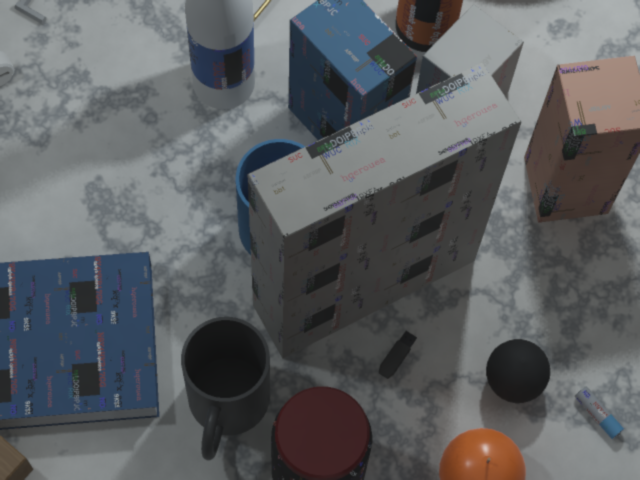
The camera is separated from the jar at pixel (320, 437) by 119 cm.
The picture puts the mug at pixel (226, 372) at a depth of 134 cm.
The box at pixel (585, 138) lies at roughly 124 cm from the camera.
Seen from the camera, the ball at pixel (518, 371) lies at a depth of 129 cm.
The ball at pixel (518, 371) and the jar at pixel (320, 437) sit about 21 cm from each other.
